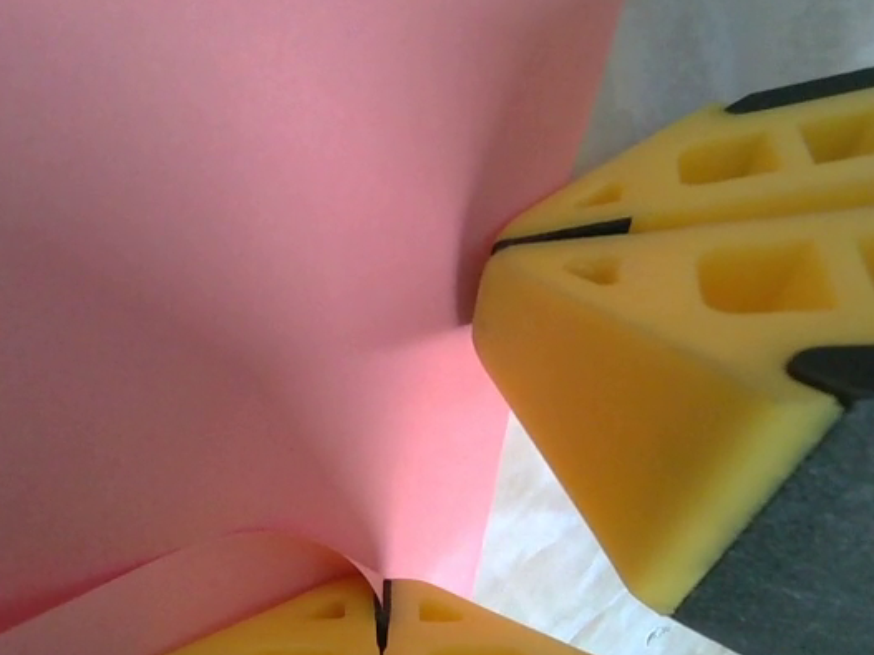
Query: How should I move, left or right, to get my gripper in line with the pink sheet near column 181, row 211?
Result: left
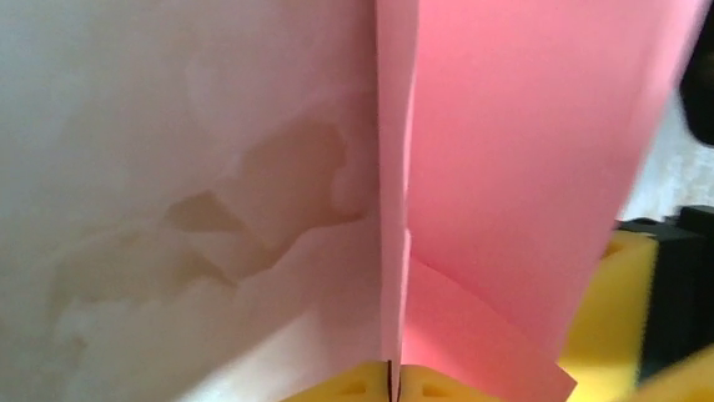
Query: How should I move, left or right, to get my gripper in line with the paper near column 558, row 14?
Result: right
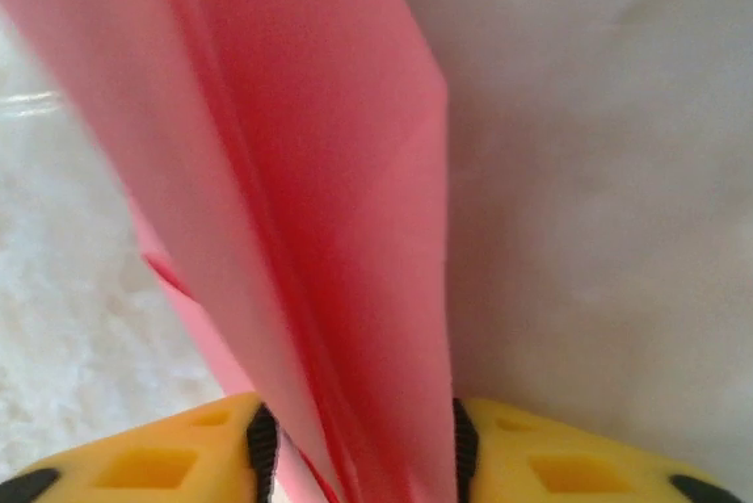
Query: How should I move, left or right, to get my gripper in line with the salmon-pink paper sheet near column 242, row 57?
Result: left
